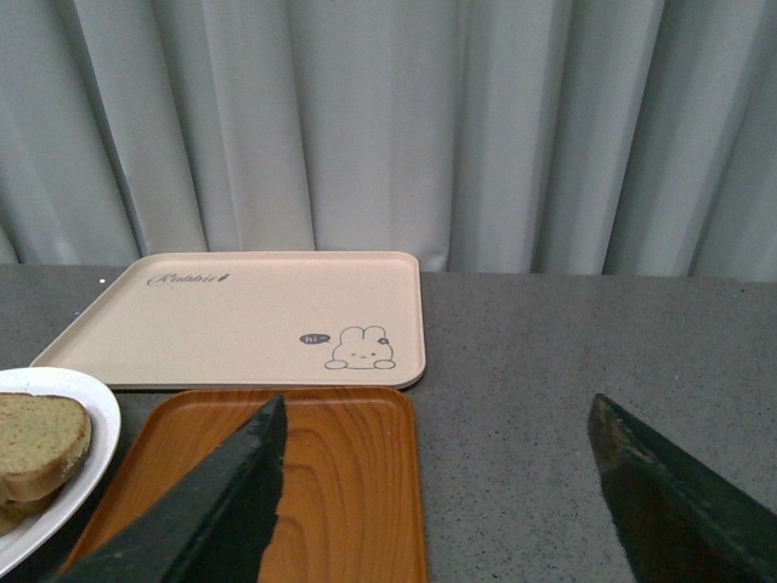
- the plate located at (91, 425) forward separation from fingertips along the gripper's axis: 19.9 centimeters
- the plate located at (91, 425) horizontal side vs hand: left
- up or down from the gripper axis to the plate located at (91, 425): down
